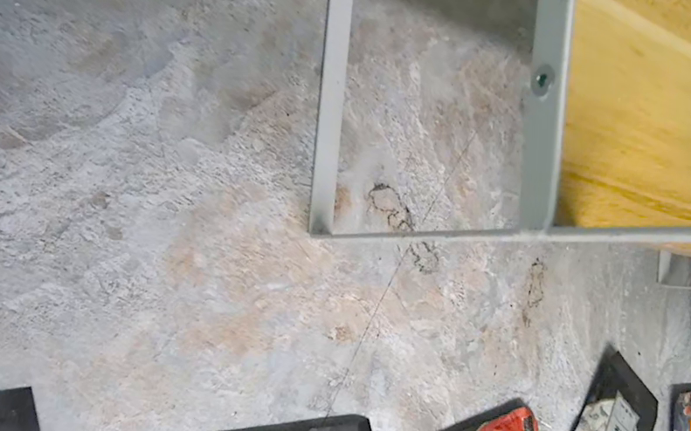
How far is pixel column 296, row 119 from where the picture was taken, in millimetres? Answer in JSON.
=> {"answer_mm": 287}
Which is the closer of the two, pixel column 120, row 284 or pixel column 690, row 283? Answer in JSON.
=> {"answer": "pixel column 120, row 284"}
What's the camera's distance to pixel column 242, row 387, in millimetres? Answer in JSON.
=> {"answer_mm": 272}
